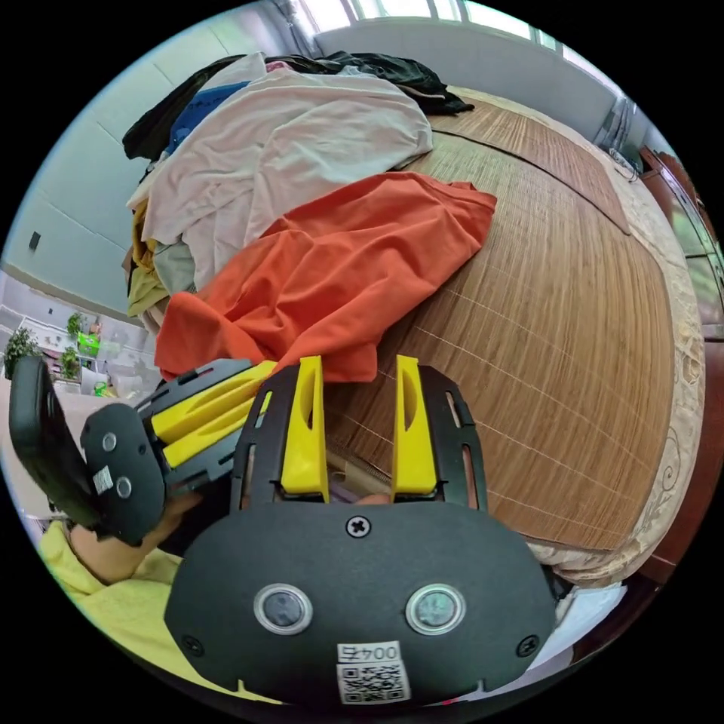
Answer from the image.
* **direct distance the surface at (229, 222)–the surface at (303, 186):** 148 millimeters
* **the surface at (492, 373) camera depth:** 236 millimeters
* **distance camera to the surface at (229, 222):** 278 millimeters
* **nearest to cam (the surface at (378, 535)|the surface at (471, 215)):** the surface at (378, 535)
